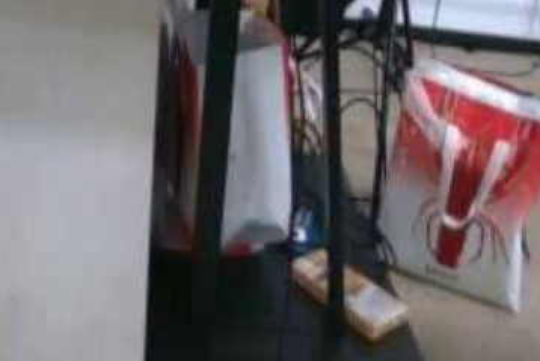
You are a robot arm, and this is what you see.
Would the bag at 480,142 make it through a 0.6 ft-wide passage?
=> No.
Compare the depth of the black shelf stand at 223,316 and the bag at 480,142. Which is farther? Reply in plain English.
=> The bag lies farther out.
